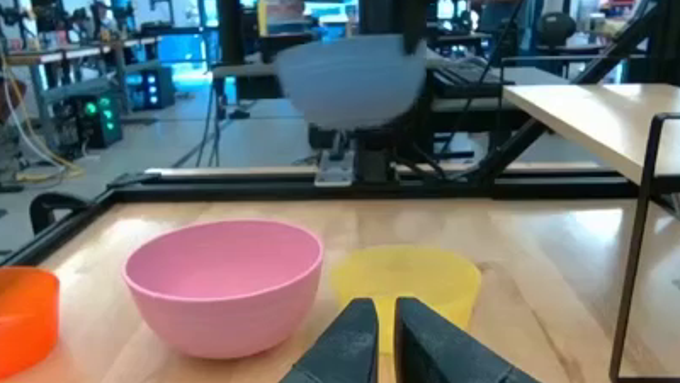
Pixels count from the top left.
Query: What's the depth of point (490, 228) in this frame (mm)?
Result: 635 mm.
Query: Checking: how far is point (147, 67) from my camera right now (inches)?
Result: 185.8 in.
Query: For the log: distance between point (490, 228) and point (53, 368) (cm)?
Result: 46.2 cm.
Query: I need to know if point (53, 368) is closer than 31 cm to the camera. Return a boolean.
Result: False
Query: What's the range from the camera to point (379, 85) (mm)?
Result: 504 mm.
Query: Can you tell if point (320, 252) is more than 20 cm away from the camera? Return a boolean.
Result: True
